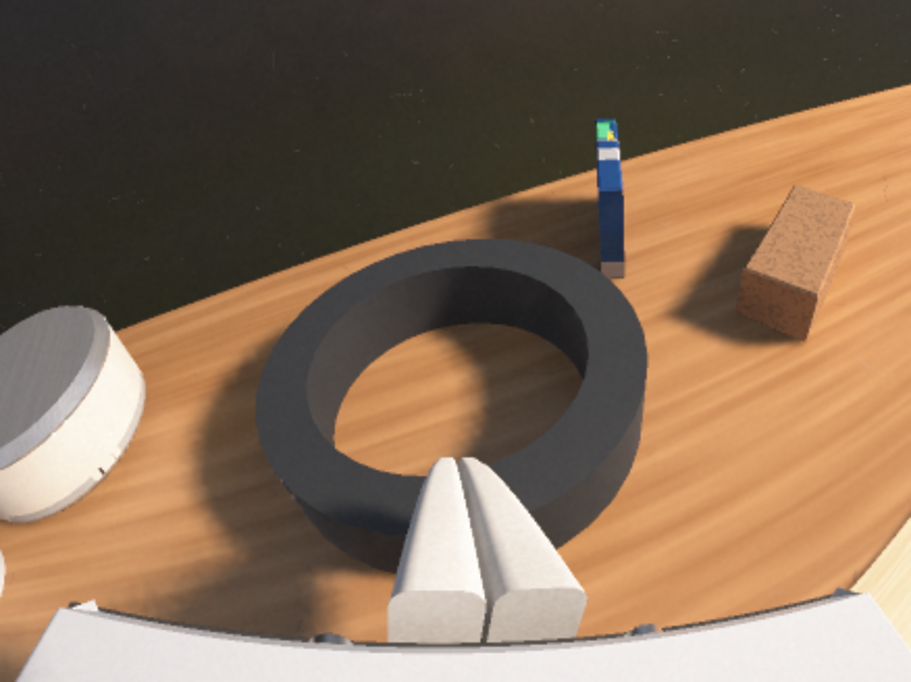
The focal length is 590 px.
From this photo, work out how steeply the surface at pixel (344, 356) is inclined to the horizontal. 90 degrees
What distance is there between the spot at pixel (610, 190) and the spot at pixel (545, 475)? 4 inches
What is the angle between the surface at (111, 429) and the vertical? 0 degrees
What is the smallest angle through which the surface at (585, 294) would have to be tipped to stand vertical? 90 degrees
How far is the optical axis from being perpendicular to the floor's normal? 43 degrees
